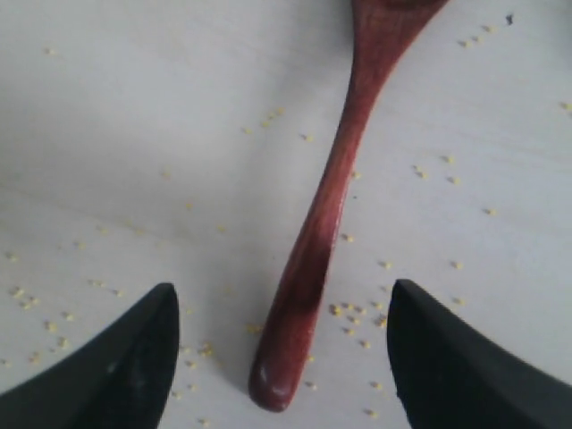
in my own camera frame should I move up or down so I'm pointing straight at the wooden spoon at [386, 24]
up

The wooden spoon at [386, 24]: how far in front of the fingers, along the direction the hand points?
4.6 centimeters

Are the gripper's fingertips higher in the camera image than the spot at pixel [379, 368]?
yes

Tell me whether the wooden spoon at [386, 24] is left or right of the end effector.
right

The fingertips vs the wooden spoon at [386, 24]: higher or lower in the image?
lower

